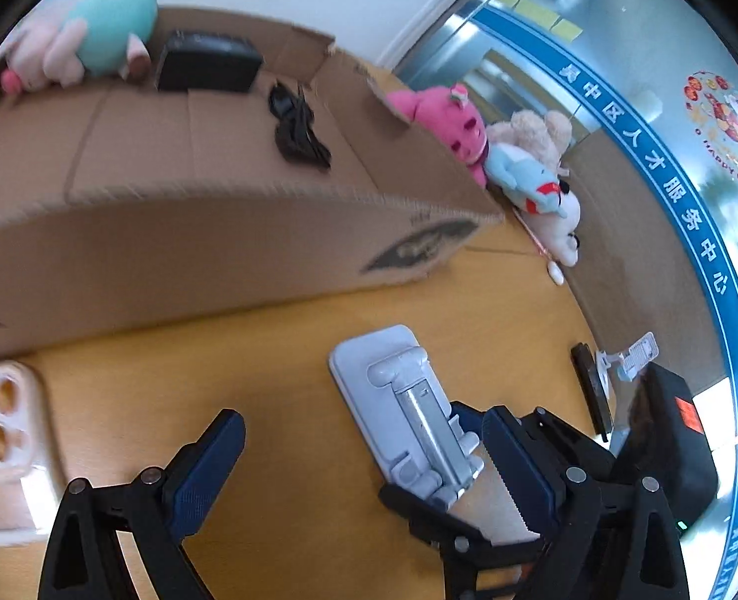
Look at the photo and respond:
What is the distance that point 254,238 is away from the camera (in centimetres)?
9.3

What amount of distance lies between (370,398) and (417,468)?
0.044 metres

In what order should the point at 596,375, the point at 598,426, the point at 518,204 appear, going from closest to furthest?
the point at 598,426 → the point at 596,375 → the point at 518,204

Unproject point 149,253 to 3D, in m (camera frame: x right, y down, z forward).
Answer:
(-0.064, -0.015, 0.072)

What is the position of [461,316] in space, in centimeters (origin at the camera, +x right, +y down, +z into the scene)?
(8.1, 1.3, 25.8)

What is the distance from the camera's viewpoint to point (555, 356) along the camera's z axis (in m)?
0.358

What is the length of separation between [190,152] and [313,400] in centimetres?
18.6

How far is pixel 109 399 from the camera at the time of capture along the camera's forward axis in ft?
0.287

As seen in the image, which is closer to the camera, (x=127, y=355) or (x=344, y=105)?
(x=127, y=355)

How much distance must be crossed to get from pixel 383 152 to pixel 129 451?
296 mm

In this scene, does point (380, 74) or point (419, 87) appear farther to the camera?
point (419, 87)

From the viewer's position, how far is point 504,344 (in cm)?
28.2

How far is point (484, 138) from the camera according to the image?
0.428 m

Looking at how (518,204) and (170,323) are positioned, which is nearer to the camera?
(170,323)

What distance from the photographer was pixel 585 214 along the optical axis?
1.910 ft

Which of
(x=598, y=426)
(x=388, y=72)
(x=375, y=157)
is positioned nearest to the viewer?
(x=375, y=157)

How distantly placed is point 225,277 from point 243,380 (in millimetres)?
51

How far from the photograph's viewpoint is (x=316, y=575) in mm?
95

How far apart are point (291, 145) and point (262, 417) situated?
0.660 feet

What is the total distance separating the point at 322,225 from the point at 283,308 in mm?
73

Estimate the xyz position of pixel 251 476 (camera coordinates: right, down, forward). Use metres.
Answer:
(-0.051, 0.075, 0.108)

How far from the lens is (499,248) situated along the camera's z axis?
0.406 m

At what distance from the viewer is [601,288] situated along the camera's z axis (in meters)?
0.576
